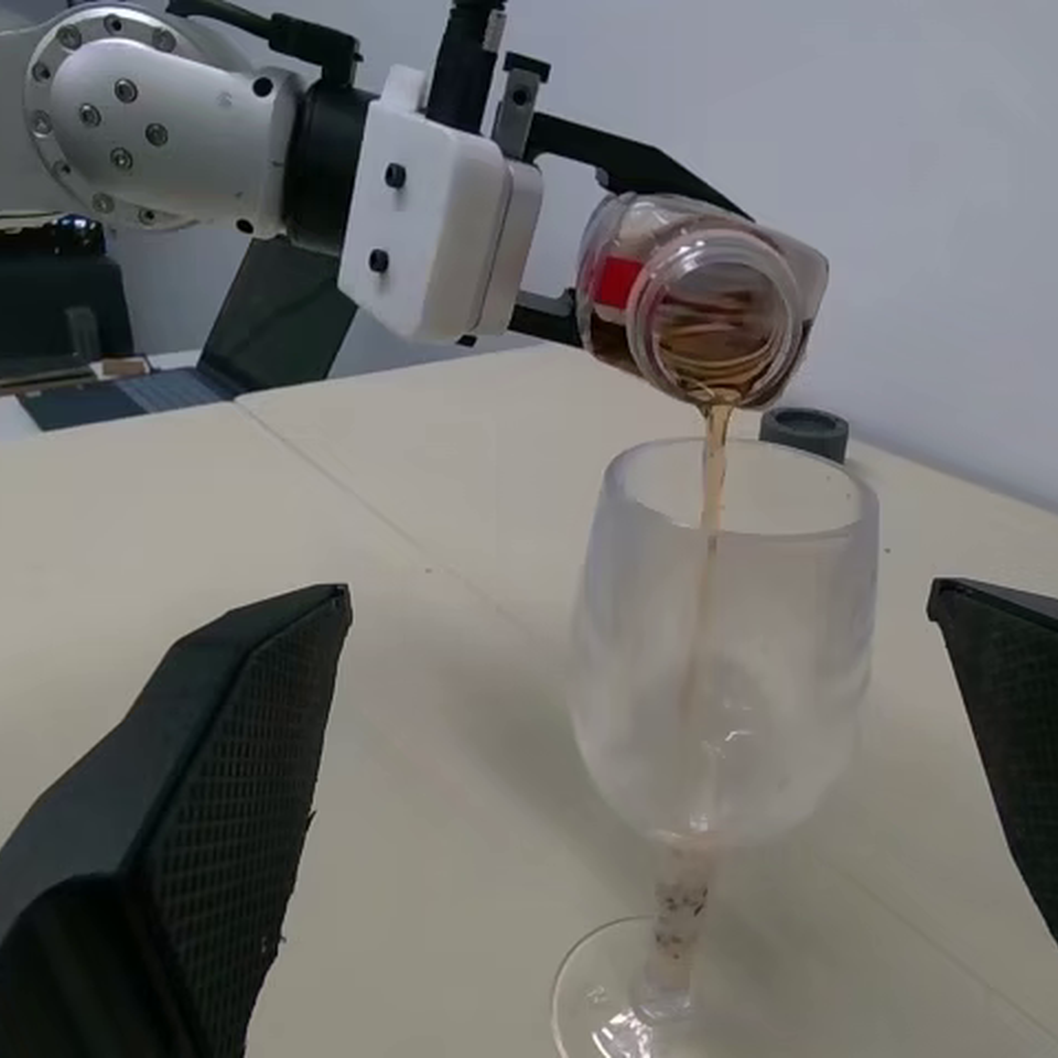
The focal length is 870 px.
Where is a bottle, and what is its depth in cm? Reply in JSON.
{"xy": [695, 298], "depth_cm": 19.1}
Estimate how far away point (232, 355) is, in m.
0.968
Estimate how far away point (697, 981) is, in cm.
26.5
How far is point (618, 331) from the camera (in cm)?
20.7
